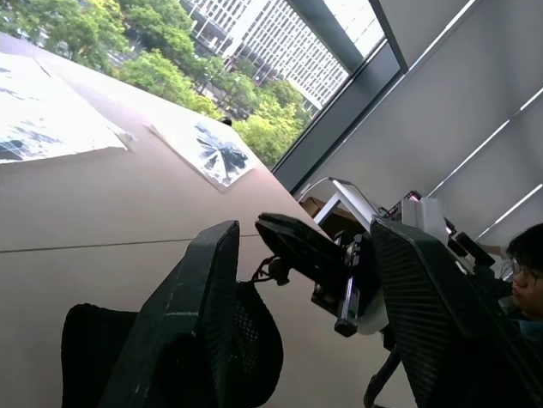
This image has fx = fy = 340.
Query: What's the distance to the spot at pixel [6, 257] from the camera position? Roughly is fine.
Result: 24 cm.
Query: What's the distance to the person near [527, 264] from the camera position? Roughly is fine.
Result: 95 cm.
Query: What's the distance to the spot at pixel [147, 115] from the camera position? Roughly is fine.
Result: 60 cm.
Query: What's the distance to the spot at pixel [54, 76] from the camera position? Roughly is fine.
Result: 48 cm.
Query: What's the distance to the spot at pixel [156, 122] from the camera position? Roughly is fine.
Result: 60 cm.
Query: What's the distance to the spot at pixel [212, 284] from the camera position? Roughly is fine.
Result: 7 cm.
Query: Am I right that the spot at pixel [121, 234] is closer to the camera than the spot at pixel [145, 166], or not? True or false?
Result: True.
